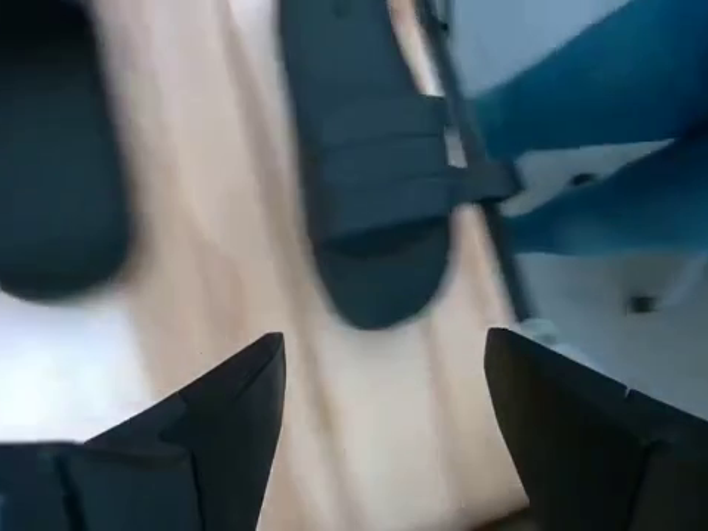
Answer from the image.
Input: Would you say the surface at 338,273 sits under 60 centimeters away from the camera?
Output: yes
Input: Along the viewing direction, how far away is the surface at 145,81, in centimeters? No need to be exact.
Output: around 29 centimeters
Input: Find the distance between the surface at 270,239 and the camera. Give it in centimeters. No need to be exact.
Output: around 30 centimeters
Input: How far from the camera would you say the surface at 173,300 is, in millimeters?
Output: around 276 millimeters
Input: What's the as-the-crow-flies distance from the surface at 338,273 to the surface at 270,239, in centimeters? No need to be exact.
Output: around 5 centimeters
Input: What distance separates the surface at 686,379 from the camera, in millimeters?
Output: around 1440 millimeters
